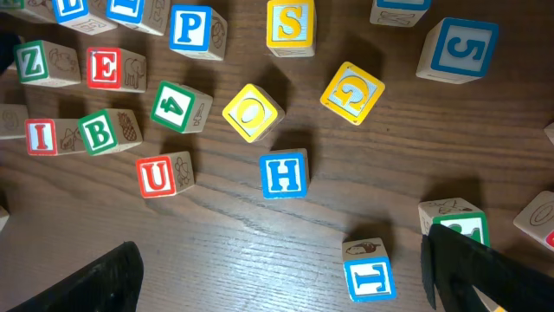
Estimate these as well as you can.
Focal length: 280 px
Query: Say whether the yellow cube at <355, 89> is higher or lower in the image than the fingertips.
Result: higher
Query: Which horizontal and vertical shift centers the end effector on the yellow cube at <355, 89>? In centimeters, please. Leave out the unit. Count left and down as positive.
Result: (-5.0, -3.5)
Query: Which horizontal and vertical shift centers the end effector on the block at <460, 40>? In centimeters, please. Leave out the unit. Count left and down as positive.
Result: (-10.7, -6.4)
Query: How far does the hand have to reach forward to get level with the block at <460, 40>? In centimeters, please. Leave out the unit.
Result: 10.2
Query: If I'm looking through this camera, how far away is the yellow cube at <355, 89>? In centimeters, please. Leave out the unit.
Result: 17.5
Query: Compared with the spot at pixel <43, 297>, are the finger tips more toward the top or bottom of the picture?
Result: top
